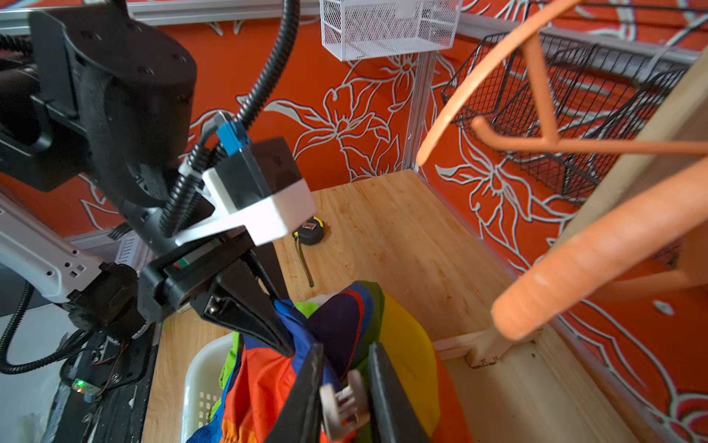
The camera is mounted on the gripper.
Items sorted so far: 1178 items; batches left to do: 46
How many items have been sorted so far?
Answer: 1178 items
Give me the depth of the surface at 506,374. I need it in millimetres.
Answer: I'd say 407 mm.
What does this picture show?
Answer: A black robot arm with a gripper reaches into colourful fabric at a white basket on a wooden surface, with orange hooks or bars on the right and a red-orange patterned wall behind.
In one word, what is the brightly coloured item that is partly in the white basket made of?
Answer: Fabric
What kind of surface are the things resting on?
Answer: They are on a light wooden surface.
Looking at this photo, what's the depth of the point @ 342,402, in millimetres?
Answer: That's 78 mm.
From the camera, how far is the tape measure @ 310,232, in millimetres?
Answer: About 609 mm.
